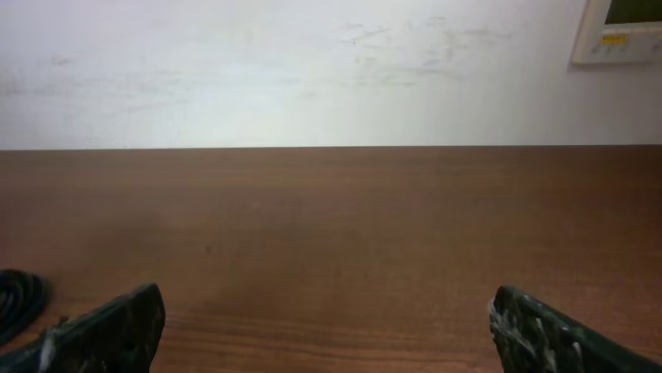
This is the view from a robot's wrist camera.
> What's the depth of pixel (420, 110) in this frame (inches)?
about 23.2 in
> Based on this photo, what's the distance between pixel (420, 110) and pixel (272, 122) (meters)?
about 0.269 m
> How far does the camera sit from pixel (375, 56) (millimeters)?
about 552 mm
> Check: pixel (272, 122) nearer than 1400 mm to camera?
yes
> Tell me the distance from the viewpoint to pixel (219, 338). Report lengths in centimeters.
about 28.7 cm
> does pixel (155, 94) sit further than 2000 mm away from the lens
no
